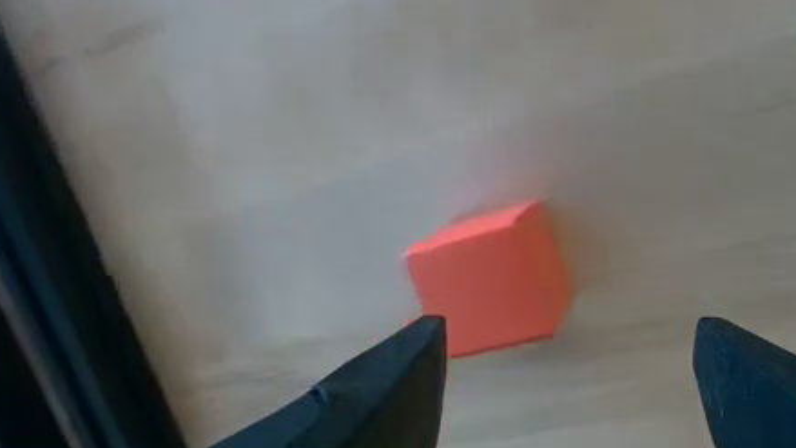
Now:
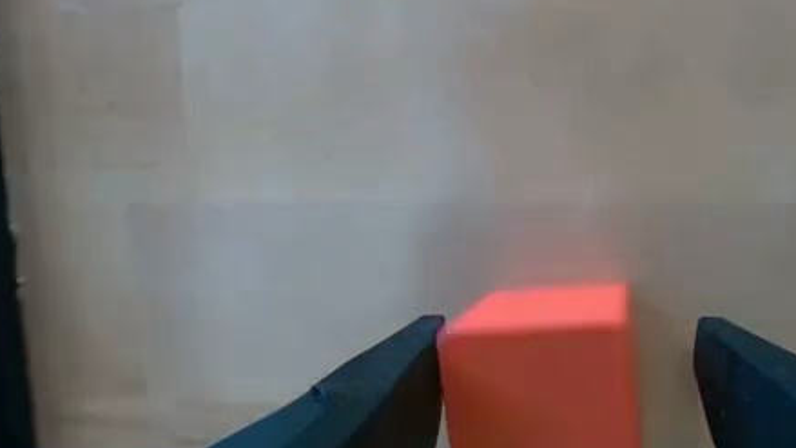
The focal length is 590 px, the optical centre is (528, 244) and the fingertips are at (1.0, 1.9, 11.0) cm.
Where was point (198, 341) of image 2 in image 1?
[255, 307]
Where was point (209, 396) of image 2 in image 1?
[276, 342]
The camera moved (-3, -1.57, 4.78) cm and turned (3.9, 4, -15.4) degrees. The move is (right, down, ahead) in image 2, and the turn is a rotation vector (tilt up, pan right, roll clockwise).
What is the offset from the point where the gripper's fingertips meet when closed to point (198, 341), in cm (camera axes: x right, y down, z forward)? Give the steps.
Match in image 1: (255, 307)
Lens distortion: small
With the camera's turn undone = (255, 307) rotated by (-3.9, -4, 15.4) degrees = (189, 267)
Shift in y = 267 - 341 = -74 px
Pixels from centre = 267 - 244 = 23 px
Depth = (focal length × move down - pixels from centre × move ahead) / shift = (590 × (-1.57) - 23 × 4.78) / (-74) = (-926.3 - 109.94) / (-74) = -1036.24 / (-74) = 14.0 cm
Right of the camera = (x - centre x) × depth / focal length = (198 - 528) × 14.0 / 590 = -7.8 cm
Down from the camera = (y - centre y) × depth / focal length = (341 - 244) × 14.0 / 590 = 2.3 cm
From the fingertips = (right, down, depth) - fingertips = (-7.8, 2.3, 14.0) - (1.0, 1.9, 11.0) = (-8.8, 0.4, 3.0) cm
Would closing now pinch that exact spot? no
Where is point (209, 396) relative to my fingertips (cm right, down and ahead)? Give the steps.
Match in image 1: (276, 342)
Lens distortion: small
With the camera's turn undone = (276, 342) rotated by (-3.9, -4, 15.4) degrees = (200, 308)
Shift in y = 308 - 396 = -88 px
Pixels from centre = 308 - 244 = 64 px
Depth = (focal length × move down - pixels from centre × move ahead) / shift = (590 × (-1.57) - 64 × 4.78) / (-88) = (-926.3 - 305.92) / (-88) = -1232.22 / (-88) = 14.0 cm
Right of the camera = (x - centre x) × depth / focal length = (209 - 528) × 14.0 / 590 = -7.6 cm
Down from the camera = (y - centre y) × depth / focal length = (396 - 244) × 14.0 / 590 = 3.6 cm
From the fingertips = (right, down, depth) - fingertips = (-7.6, 3.6, 14.0) - (1.0, 1.9, 11.0) = (-8.6, 1.7, 3.0) cm
Would closing now pinch that exact spot? no
